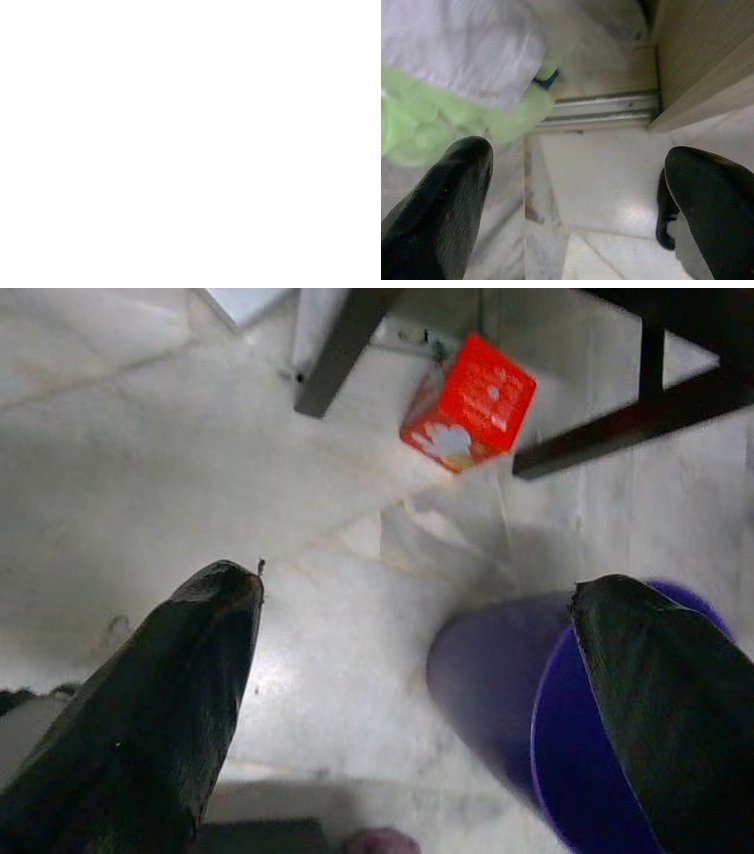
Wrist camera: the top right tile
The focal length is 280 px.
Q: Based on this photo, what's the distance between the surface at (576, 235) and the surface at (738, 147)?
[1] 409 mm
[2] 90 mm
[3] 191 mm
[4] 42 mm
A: 1
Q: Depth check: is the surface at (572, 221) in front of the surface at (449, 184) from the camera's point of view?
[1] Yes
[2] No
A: 2
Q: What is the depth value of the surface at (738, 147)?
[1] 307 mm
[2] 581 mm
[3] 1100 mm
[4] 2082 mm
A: 2
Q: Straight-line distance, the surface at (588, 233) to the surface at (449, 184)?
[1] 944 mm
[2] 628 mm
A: 2
